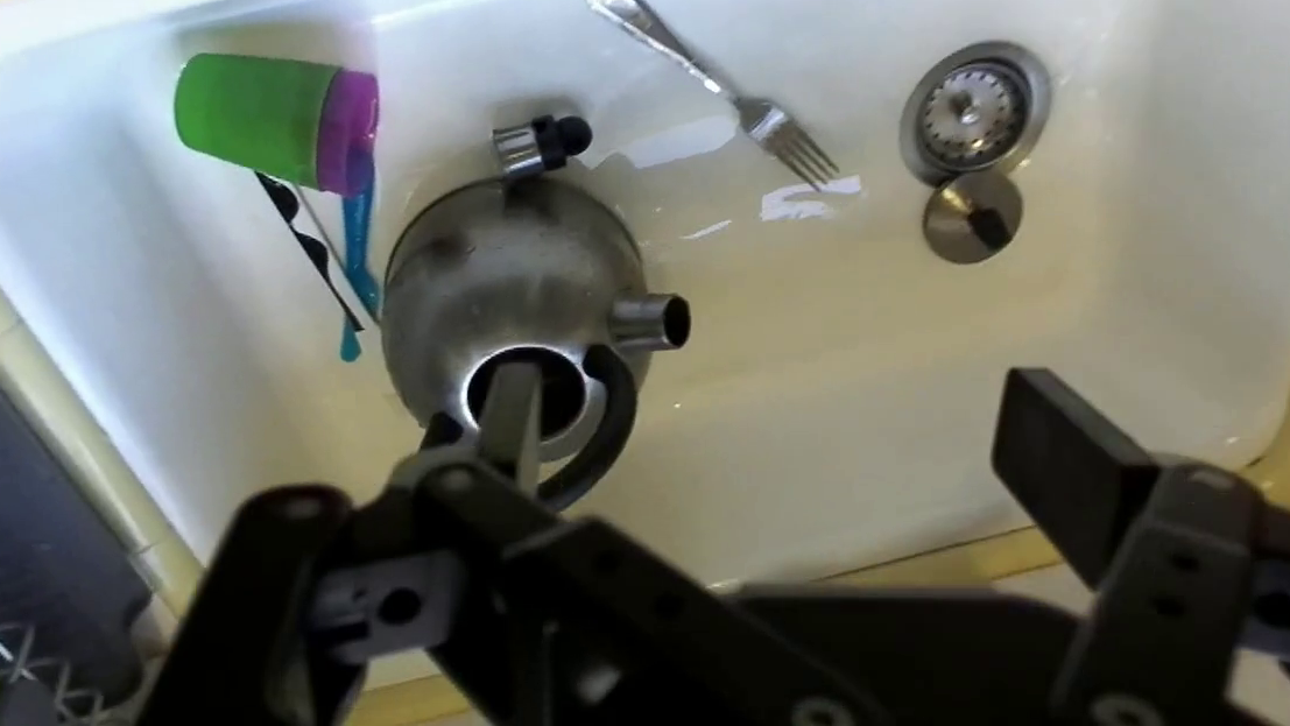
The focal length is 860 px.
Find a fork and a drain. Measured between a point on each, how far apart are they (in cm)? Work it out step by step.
Fork: at (766, 121), depth ~ 58.0 cm
Drain: at (978, 100), depth ~ 61.0 cm
Offset across the image ~ 15.8 cm
Depth offset = 61.0 - 58.0 = 3.0 cm
Distance = sqrt(offset across the image**2 + depth offset**2) = sqrt(15.8**2 + 3.0**2) = 16.1 cm
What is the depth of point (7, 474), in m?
0.455
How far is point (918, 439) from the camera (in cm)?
76.4
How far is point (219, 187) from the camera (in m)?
0.565
